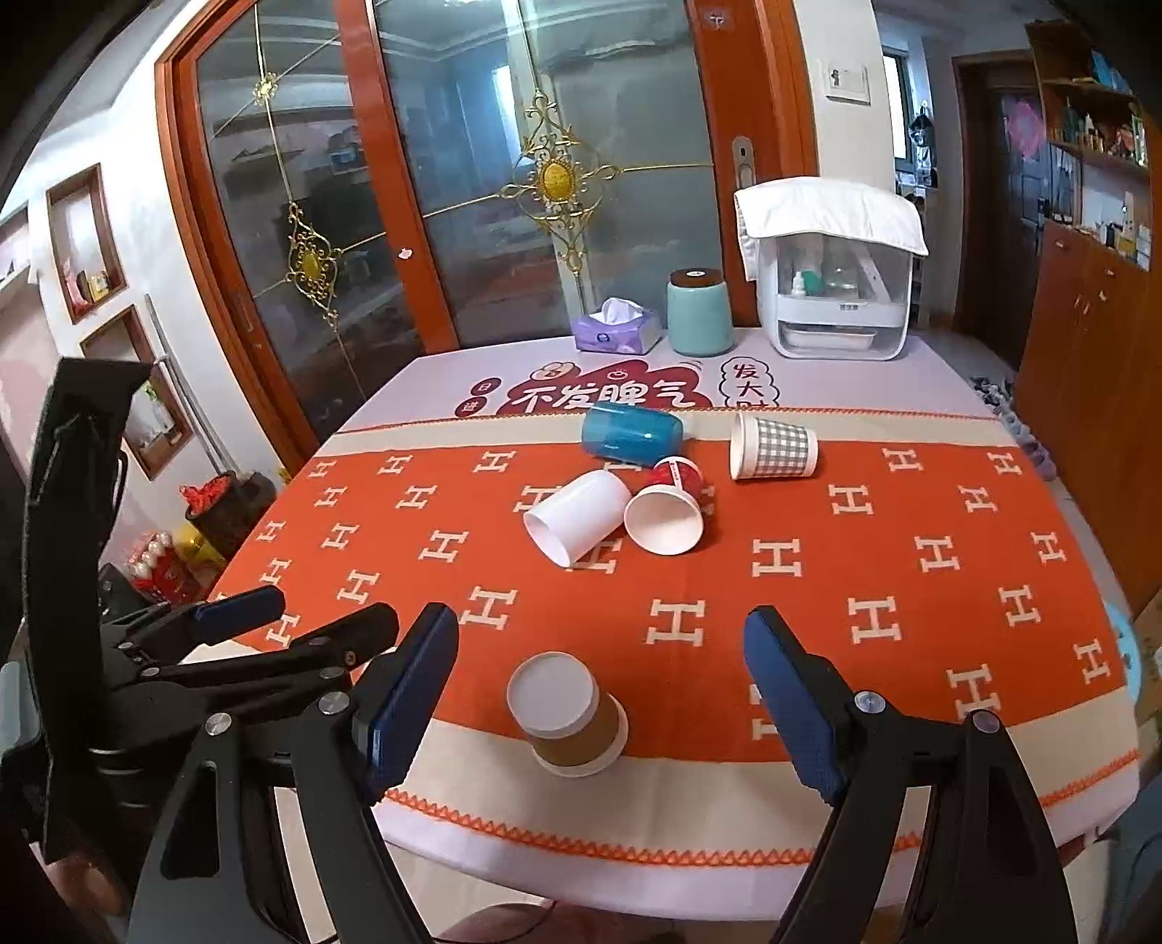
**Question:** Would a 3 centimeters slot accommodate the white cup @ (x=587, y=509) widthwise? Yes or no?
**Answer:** No

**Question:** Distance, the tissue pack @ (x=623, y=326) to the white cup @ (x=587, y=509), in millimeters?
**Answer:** Roughly 476 millimeters

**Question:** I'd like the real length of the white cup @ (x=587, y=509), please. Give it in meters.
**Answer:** Roughly 0.107 meters

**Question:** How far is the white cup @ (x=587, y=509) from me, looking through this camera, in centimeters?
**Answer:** Roughly 42.3 centimeters

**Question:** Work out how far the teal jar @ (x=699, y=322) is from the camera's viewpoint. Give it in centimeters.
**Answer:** Roughly 69.6 centimeters

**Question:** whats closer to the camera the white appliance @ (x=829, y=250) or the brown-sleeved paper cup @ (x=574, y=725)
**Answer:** The brown-sleeved paper cup

